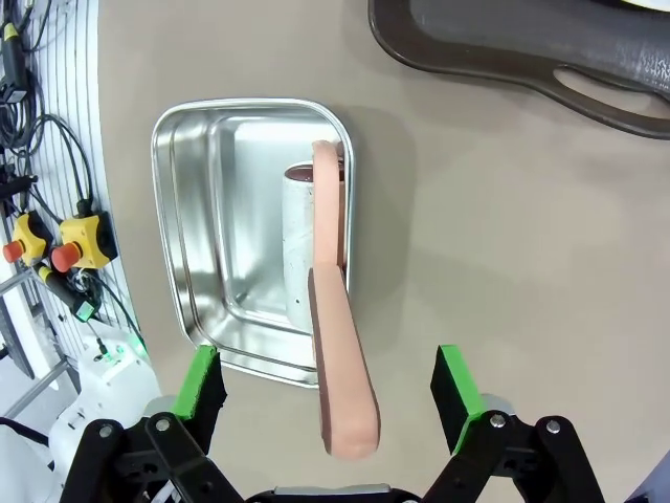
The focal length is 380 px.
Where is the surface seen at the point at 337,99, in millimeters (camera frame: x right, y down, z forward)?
(1, -99, 221)

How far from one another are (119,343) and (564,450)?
726 mm

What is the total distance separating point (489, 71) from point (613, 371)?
0.24 metres

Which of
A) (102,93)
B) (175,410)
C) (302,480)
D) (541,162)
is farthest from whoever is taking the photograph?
(302,480)

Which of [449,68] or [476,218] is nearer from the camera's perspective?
[449,68]

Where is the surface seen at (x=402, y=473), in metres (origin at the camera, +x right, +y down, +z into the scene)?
(0.069, 0.223, 0.348)

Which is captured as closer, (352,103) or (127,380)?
(352,103)

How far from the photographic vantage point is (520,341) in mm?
251

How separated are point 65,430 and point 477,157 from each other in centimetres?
67.9

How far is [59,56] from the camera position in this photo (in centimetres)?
42.6

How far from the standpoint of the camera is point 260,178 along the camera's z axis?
25.8 cm

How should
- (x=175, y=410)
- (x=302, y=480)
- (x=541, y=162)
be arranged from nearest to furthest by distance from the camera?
(x=175, y=410) < (x=541, y=162) < (x=302, y=480)

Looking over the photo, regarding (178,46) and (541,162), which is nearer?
(541,162)

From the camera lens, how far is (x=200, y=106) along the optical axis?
0.19 metres

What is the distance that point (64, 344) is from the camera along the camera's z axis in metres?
0.76

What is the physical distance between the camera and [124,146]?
281mm

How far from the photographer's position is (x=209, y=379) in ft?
0.38

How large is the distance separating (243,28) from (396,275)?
7.86 inches

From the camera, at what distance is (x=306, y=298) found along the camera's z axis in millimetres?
228

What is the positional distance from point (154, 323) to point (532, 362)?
35.3 centimetres

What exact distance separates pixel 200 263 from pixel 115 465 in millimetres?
205

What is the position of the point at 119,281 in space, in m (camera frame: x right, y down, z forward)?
(-0.369, 0.038, 0.572)

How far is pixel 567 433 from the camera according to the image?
8.2cm
